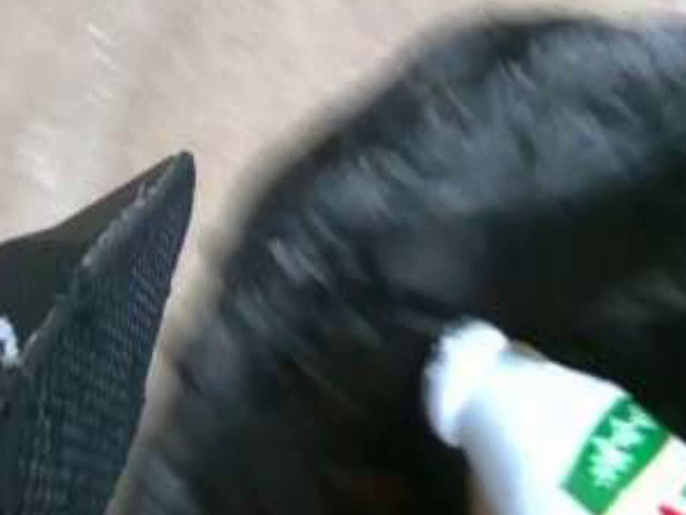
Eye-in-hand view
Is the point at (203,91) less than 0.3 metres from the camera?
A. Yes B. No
B
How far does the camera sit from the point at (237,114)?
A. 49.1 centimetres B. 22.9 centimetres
A
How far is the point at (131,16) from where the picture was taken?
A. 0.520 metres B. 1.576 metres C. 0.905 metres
A
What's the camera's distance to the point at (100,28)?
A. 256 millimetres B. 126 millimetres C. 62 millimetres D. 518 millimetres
D
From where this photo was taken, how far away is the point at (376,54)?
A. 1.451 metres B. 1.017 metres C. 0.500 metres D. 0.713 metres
C
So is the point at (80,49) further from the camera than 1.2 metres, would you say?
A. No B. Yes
A
